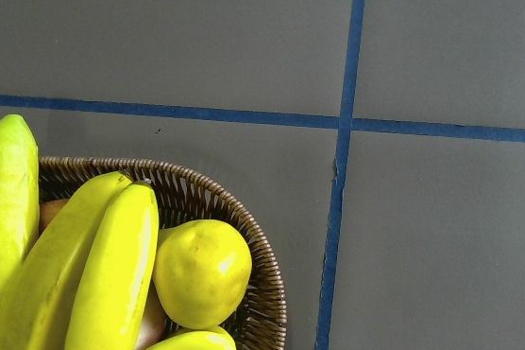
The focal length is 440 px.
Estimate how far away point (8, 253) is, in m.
0.290
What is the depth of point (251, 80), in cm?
36.6
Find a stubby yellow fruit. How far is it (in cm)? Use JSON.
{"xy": [202, 271], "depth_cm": 28.1}
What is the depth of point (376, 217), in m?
0.346
